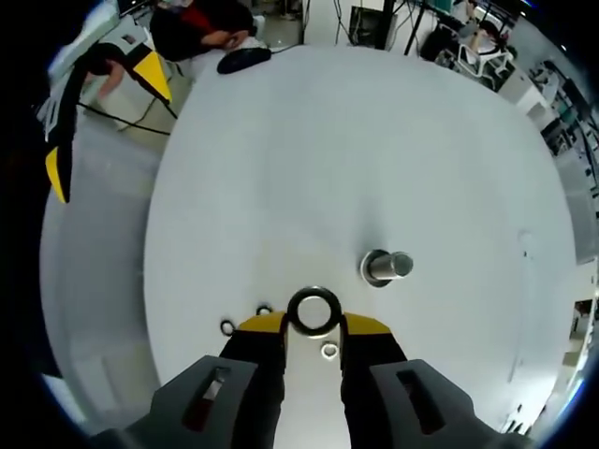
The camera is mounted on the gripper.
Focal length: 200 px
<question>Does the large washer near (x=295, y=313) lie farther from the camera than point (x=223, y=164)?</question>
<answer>No.</answer>
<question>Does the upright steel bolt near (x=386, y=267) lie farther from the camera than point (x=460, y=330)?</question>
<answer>No.</answer>
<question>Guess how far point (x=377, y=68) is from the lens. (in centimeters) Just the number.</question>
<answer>26.9</answer>
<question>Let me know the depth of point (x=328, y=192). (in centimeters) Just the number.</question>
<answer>20.6</answer>
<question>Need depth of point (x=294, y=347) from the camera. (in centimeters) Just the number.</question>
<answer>16.9</answer>
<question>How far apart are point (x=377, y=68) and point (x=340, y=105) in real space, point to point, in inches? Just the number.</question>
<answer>6.3</answer>
